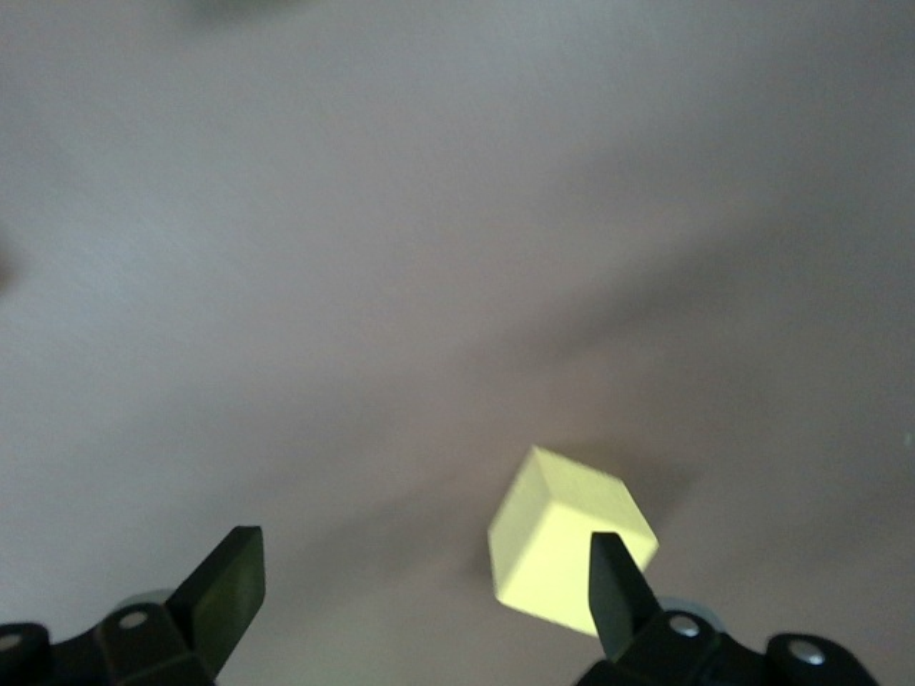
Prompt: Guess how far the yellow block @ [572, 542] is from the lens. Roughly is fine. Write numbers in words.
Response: Twenty-six centimetres.

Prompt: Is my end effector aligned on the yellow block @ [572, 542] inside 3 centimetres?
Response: No.

